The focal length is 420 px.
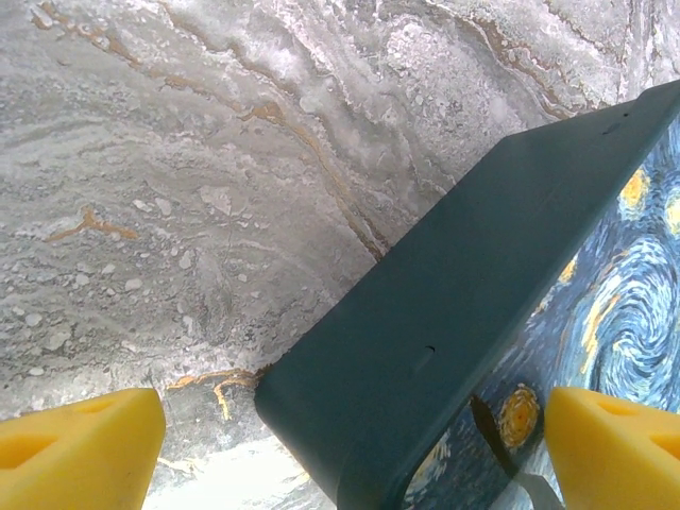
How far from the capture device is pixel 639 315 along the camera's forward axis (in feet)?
0.369

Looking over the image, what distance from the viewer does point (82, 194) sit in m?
0.112

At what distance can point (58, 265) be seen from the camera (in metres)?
0.109

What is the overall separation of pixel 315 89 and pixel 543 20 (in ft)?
0.465

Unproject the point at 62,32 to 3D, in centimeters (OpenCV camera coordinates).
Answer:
(-7.5, -5.9, 10.9)

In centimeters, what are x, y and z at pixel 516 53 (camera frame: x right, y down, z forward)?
(8.3, -9.8, 19.9)

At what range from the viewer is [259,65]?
0.136 m

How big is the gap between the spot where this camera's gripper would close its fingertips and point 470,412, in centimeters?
2.6

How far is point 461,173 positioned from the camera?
18.2cm

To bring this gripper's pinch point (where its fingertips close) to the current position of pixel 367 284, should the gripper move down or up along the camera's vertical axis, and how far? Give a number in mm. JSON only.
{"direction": "up", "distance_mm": 25}

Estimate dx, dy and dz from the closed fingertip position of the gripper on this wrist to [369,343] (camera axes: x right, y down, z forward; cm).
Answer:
(0.5, -1.1, 2.1)

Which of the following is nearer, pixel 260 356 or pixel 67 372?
pixel 67 372

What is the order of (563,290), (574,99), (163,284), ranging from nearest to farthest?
(563,290)
(163,284)
(574,99)

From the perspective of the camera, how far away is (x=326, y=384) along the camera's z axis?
0.364 feet

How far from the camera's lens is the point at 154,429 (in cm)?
9.1

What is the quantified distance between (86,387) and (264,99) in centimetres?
10.1

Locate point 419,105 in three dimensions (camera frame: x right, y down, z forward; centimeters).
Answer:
(3.0, -6.1, 16.9)

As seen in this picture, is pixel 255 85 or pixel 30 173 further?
pixel 255 85

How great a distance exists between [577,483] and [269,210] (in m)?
0.109

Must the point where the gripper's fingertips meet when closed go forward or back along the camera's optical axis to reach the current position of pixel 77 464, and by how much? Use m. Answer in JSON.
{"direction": "back", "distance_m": 0.026}

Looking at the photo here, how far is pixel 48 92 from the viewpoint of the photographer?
0.107 m

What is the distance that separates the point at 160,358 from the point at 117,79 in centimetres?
8.0

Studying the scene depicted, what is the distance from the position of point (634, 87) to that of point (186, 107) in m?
0.268

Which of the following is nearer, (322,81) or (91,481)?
(91,481)

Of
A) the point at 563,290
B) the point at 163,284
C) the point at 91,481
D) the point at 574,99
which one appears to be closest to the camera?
the point at 91,481

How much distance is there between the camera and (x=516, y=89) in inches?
7.85

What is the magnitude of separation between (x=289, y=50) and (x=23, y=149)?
84mm
